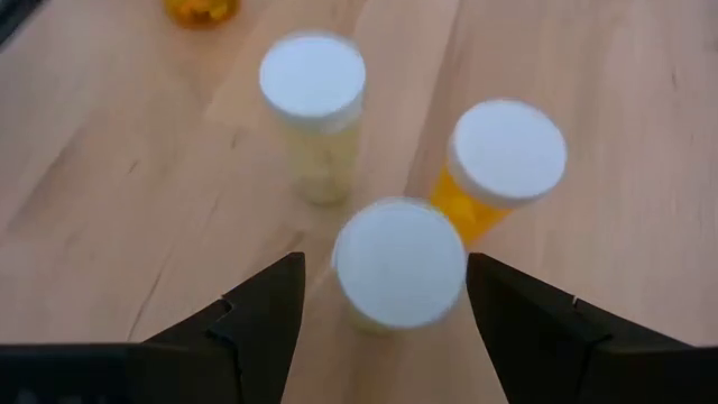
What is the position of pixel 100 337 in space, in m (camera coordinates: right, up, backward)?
(-0.087, -0.045, -0.121)

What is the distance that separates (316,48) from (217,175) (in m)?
0.076

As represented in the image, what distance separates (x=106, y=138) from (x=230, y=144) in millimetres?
52

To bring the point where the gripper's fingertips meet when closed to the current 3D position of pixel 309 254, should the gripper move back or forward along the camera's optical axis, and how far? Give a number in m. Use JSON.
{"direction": "forward", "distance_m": 0.025}

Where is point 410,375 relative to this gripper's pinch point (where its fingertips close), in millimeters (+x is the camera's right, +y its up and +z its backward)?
(7, -39, -11)

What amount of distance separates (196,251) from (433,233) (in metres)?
0.096

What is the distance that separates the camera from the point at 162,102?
157 mm

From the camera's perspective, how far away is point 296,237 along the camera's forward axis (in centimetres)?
13.7

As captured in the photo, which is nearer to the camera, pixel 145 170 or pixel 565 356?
pixel 565 356

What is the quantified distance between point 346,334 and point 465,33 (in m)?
0.152

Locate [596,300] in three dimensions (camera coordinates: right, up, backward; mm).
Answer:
(88, -36, -132)

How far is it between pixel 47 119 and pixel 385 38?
0.503 ft

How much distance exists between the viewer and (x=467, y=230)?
0.109m

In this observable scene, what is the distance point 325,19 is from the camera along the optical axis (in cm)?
17.8

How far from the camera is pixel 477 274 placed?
9.9 centimetres

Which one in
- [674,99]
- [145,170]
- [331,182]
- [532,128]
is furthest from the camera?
[674,99]

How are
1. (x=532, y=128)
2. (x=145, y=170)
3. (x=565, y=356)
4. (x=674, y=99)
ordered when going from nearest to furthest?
(x=565, y=356), (x=532, y=128), (x=145, y=170), (x=674, y=99)

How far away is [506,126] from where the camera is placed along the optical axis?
0.281 feet

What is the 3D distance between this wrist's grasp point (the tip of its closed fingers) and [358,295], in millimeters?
40

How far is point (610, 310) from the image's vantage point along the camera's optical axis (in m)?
0.131

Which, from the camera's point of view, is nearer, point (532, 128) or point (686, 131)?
point (532, 128)

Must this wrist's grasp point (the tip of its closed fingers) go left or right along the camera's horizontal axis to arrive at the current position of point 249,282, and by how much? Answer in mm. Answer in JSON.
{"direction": "left", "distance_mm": 35}

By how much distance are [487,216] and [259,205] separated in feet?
0.283

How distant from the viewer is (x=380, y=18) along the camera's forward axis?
0.180 metres

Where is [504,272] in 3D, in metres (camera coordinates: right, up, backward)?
(0.037, -0.017, -0.090)

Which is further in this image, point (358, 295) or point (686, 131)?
point (686, 131)

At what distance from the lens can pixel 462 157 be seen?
8.3 cm
